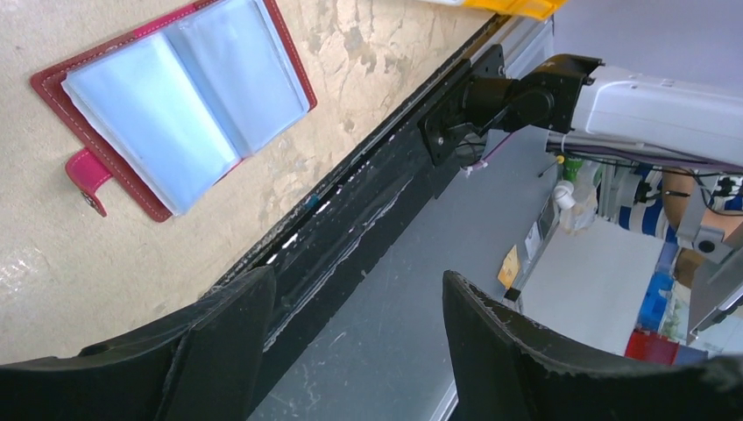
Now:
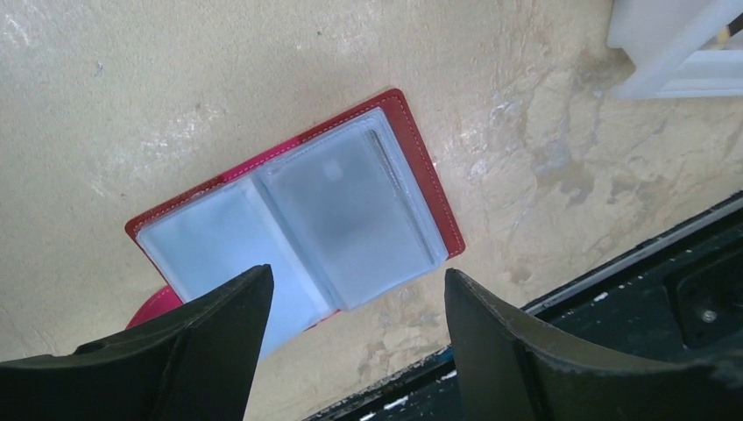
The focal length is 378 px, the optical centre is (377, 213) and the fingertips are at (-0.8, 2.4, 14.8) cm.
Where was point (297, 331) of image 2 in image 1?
[206, 186]
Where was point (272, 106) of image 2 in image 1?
out of view
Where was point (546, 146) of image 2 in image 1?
[349, 30]
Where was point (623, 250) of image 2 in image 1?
[396, 105]
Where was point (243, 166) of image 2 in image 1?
[149, 26]
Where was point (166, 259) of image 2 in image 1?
[97, 106]
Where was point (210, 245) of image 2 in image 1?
[134, 95]
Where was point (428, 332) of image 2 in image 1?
[301, 177]
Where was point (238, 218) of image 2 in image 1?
[154, 73]
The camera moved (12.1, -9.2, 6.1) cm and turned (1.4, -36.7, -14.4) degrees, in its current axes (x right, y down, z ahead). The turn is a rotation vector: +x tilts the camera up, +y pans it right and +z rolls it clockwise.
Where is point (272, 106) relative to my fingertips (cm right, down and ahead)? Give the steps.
In image 1: out of view, so can't triangulate
Depth ≈ 18.7 cm
Right of the camera = (x − centre x) × depth ÷ focal length = (272 − 377) × 18.7 ÷ 378 = -5.2 cm
Down from the camera = (y − centre y) × depth ÷ focal length = (106 − 213) × 18.7 ÷ 378 = -5.3 cm
From the fingertips = (right, down, depth) − fingertips = (-5.2, -5.3, 18.7) − (-0.8, 2.4, 14.8) = (-4.4, -7.7, 3.9) cm
Would the fingertips close on that exact spot? no
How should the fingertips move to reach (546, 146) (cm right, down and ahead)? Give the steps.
In image 1: (349, 30)
Lens distortion: small
Without the rotation = (349, 30) rotated by (-1.4, 36.7, 14.4) degrees = (675, 35)
Disparity in x = 675 − 546 = 129 px
Pixels from centre = 675 − 377 = 298 px
Depth = (focal length × move right − pixels from centre × move ahead) ÷ disparity = (378 × 12.1 − 298 × 6.1) ÷ 129 = (4573.8 − 1817.8) ÷ 129 = 2756 ÷ 129 = 21.4 cm
Right of the camera = (x − centre x) × depth ÷ focal length = (546 − 377) × 21.4 ÷ 378 = 9.6 cm
Down from the camera = (y − centre y) × depth ÷ focal length = (146 − 213) × 21.4 ÷ 378 = -3.8 cm
From the fingertips = (right, down, depth) − fingertips = (9.6, -3.8, 21.4) − (-0.8, 2.4, 14.8) = (10.4, -6.2, 6.6) cm
Would the fingertips close on that exact spot? no
